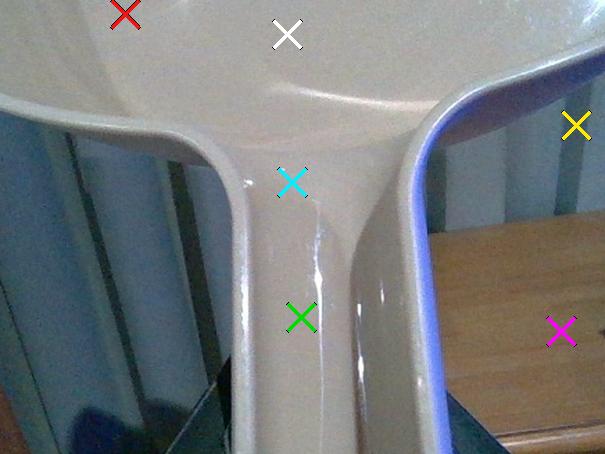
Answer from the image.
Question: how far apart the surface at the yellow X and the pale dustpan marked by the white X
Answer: approx 742 mm

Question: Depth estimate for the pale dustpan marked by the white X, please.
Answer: The camera is 171 mm from the pale dustpan marked by the white X.

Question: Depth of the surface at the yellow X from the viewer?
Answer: 798 mm from the camera.

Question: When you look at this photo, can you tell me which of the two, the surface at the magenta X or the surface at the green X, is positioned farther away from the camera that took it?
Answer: The surface at the magenta X is the more distant one.

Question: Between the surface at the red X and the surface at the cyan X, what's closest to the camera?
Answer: The nearer one is the surface at the cyan X.

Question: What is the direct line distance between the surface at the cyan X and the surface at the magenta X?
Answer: It's about 562 mm.

